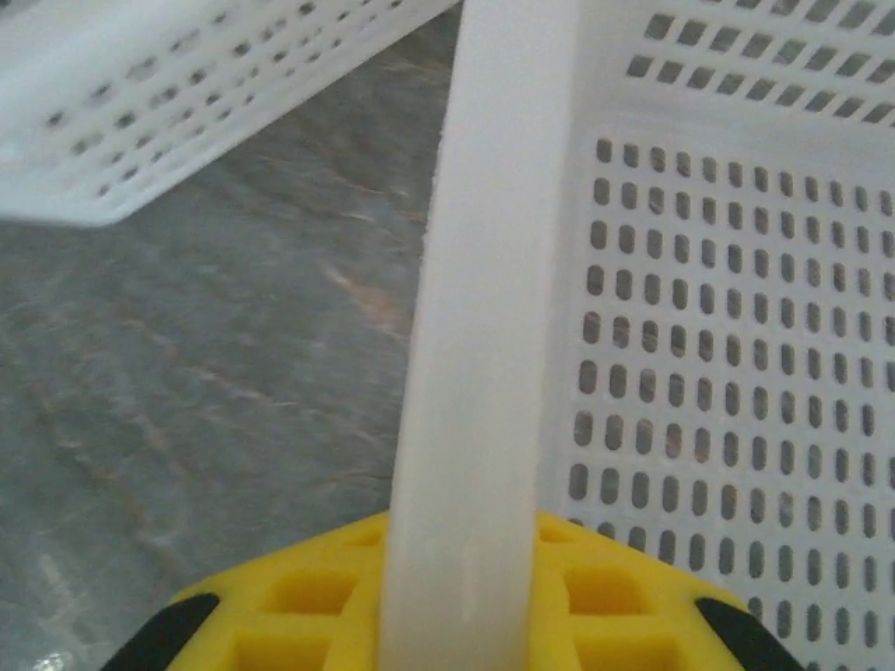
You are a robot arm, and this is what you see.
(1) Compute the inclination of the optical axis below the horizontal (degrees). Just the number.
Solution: 81
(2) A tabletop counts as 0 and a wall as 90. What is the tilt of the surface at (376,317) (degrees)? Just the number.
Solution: 0
